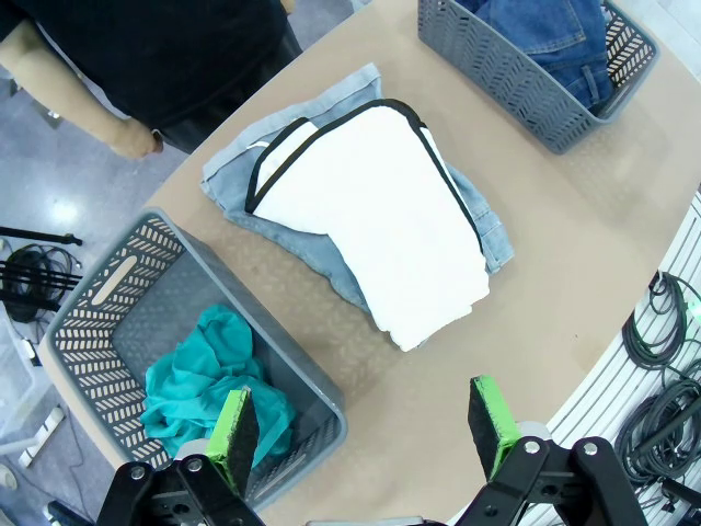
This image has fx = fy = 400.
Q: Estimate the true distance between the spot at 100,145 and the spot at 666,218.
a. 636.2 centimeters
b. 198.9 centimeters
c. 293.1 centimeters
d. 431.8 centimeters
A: b
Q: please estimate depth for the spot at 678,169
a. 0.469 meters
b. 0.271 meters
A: a
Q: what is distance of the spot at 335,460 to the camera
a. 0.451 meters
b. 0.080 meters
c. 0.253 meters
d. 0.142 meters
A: a
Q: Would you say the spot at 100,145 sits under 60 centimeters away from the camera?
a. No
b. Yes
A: a
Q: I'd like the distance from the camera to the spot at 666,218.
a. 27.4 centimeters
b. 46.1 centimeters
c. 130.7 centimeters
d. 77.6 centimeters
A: b
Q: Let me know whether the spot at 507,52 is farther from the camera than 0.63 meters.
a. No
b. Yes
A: a
